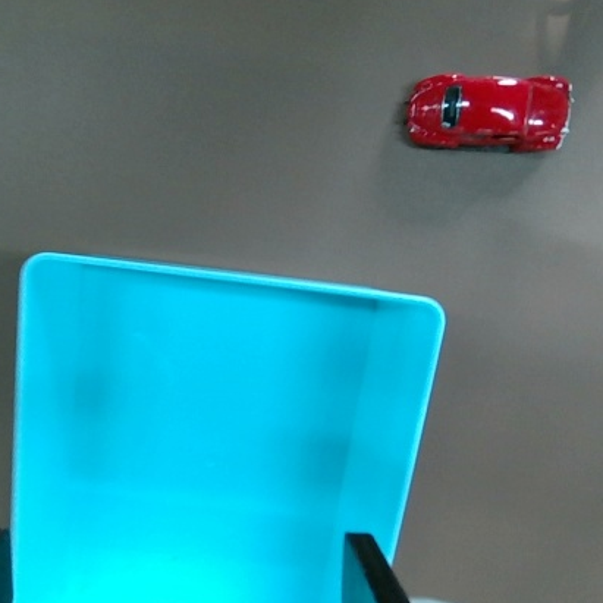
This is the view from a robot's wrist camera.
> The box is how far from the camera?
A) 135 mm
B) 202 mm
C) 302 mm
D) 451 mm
D
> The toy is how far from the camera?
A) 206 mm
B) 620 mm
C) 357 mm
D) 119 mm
C
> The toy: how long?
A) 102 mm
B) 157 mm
A
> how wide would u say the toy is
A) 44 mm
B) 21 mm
A
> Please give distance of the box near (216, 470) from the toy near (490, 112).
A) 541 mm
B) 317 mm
B
